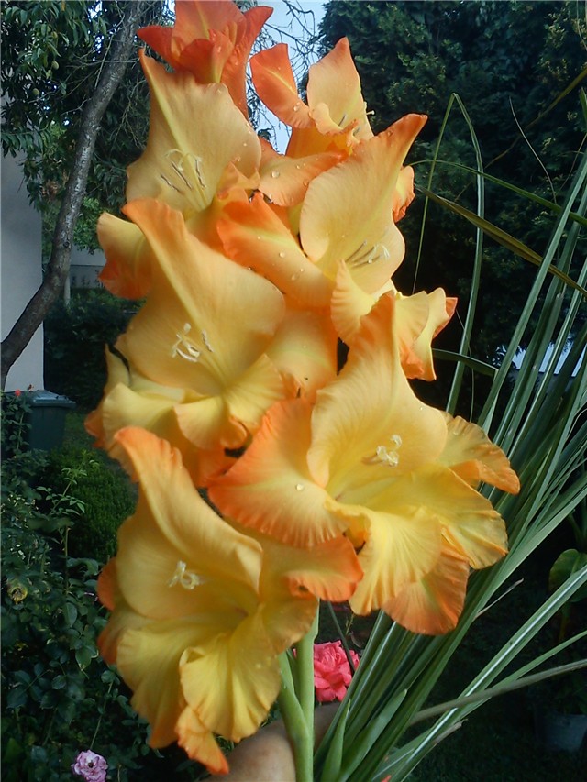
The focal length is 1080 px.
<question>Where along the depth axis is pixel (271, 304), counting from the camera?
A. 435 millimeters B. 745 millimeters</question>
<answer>A. 435 millimeters</answer>
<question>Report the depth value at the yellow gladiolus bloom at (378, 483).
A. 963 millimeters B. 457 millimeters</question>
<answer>B. 457 millimeters</answer>
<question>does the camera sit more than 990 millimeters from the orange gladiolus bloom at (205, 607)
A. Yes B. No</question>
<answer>B. No</answer>
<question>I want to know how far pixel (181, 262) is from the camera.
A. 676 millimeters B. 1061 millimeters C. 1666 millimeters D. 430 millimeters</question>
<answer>D. 430 millimeters</answer>
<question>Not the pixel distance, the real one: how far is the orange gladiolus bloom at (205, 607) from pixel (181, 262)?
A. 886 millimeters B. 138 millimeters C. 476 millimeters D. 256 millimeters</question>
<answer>B. 138 millimeters</answer>
